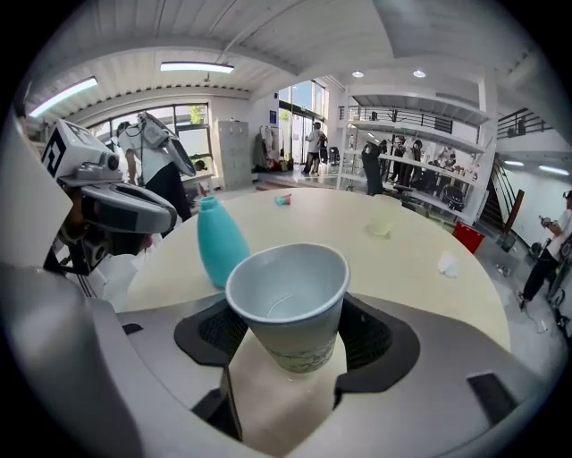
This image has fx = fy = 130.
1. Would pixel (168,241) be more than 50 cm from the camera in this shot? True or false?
false
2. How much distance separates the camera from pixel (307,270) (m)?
0.098 m
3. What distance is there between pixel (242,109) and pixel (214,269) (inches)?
187.1 in
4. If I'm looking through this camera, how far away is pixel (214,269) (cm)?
17.8 cm
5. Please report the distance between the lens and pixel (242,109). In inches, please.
120.4 in
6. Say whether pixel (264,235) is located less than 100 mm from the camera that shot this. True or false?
false
